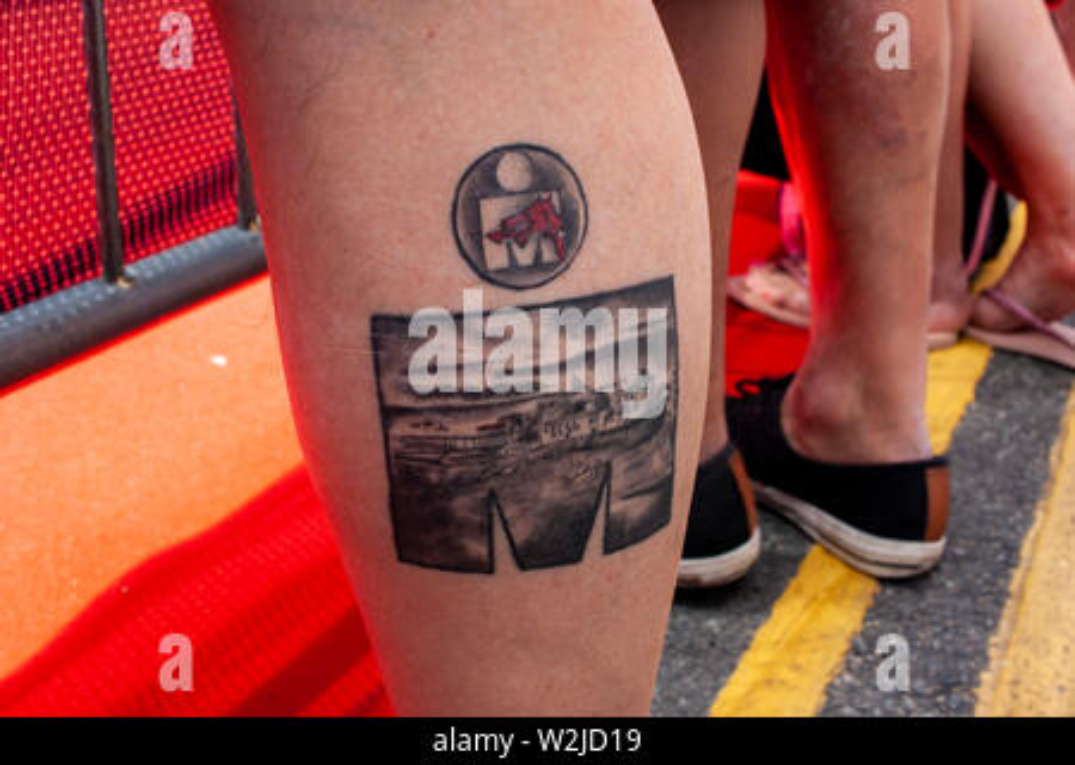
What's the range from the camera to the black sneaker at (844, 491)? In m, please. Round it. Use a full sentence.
The z-distance from the camera to the black sneaker at (844, 491) is 1.3 metres.
